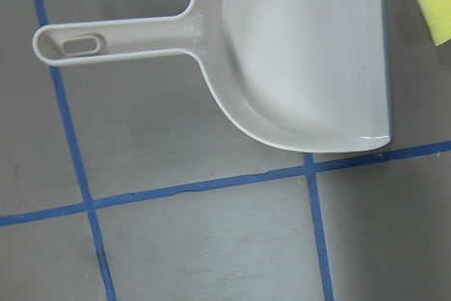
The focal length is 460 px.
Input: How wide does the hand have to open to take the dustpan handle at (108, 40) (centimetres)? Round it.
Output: About 3 centimetres, judging by the image.
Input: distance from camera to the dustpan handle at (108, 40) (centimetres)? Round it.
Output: 39 centimetres from the camera.
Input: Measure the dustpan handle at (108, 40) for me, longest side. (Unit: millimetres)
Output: Estimated 149 millimetres.
